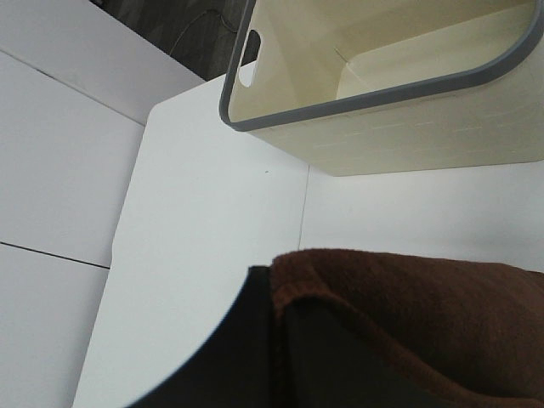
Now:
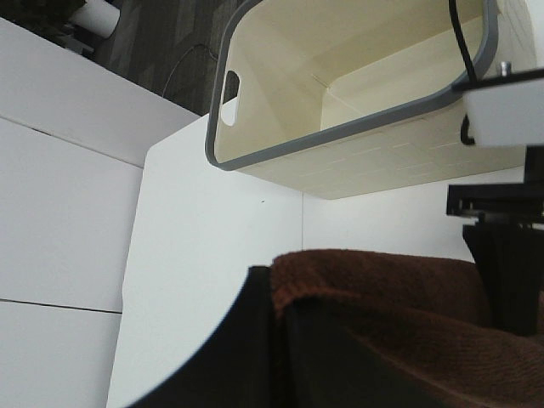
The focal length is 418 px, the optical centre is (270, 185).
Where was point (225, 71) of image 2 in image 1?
[248, 30]
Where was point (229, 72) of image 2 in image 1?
[252, 31]
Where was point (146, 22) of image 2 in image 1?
out of view
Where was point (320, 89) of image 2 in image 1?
[339, 63]
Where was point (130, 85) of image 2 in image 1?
[140, 39]
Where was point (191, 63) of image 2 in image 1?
[202, 27]
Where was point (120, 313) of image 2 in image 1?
[108, 268]
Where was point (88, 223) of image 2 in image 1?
[84, 174]
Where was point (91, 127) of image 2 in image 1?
[96, 77]
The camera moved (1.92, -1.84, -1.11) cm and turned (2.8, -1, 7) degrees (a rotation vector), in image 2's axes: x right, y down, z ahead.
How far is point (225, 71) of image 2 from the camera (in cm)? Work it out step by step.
Match in image 1: (248, 30)
Lens distortion: small
With the camera's turn undone = (248, 30) rotated by (-2.8, 1, -7) degrees = (238, 56)
Disparity in y = 56 − 71 = -15 px
Pixels from centre = 56 − 185 = -129 px
Depth = (focal length × move down − pixels from centre × move ahead) / disparity = (418 × (-1.84) − (-129) × (-1.11)) / (-15) = (-769.12 − 143.19) / (-15) = -912.31 / (-15) = 60.8 cm
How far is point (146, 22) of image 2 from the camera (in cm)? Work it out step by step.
Match in image 1: out of view, so can't triangulate
Depth by eye ≈ 384.9 cm
